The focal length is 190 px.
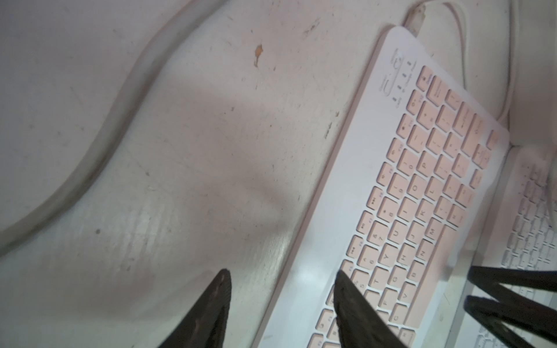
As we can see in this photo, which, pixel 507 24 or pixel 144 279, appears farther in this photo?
pixel 507 24

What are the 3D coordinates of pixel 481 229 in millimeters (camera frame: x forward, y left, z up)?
(178, -185, -50)

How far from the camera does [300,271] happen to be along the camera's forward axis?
4.74 inches

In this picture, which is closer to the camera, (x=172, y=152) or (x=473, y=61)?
(x=172, y=152)

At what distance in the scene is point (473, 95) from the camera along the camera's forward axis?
0.508 feet

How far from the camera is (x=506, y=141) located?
0.175 meters

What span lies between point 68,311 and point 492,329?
0.257 meters

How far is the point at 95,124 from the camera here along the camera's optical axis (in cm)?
8.3

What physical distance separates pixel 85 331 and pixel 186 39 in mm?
135

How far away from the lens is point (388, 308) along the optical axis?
14.8 centimetres

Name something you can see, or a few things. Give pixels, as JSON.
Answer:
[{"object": "thin cable", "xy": [461, 54]}]

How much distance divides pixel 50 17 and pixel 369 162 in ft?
0.539

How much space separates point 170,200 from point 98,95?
5.1cm

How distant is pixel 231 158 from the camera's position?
10.2cm

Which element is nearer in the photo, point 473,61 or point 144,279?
point 144,279

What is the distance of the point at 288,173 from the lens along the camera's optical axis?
0.112 m

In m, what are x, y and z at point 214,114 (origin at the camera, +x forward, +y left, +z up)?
(0.097, 0.033, 0.027)

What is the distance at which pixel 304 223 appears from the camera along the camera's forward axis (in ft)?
0.387
